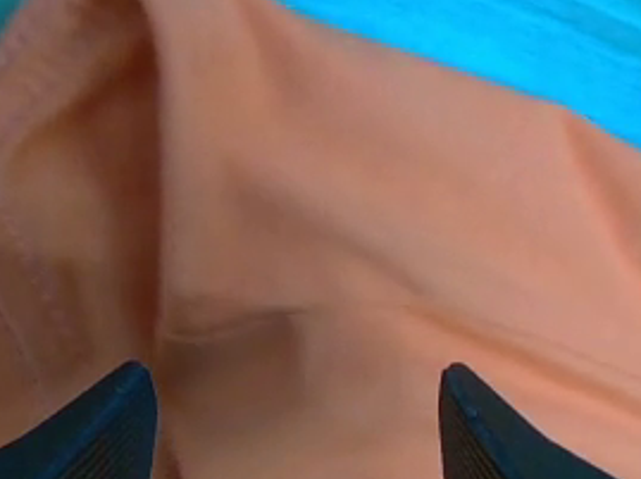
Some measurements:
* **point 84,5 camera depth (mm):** 144
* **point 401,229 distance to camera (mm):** 172
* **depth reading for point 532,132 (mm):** 182
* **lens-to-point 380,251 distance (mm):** 170
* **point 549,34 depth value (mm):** 187
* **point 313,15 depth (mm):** 167
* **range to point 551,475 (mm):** 96
